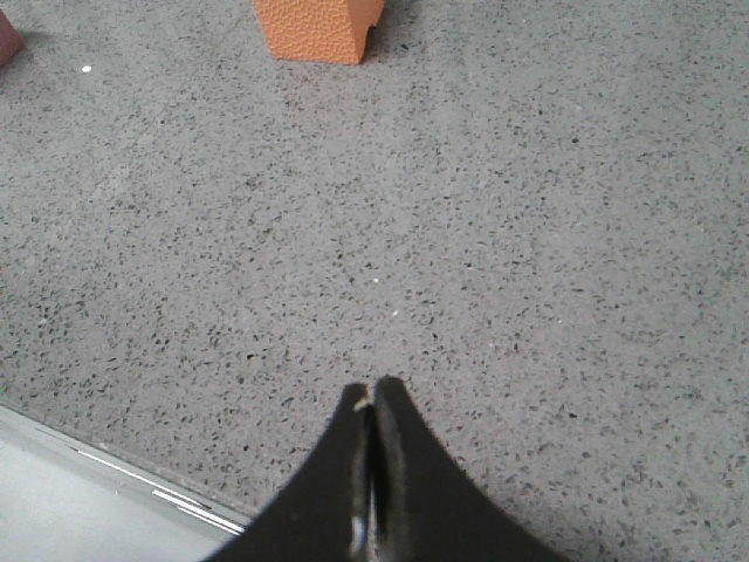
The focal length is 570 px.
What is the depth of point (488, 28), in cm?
35.7
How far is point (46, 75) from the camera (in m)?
0.390
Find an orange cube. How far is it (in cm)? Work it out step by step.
Pixel: (302, 29)
Edge pixels: (263, 32), (366, 32)
Span in the image = 366 - 263 = 103 px
Physical span ≈ 6.3 cm
Depth = focal length * physical span / span in the image = 570 * 6.3 / 103 = 34.9 cm
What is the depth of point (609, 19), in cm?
34.5
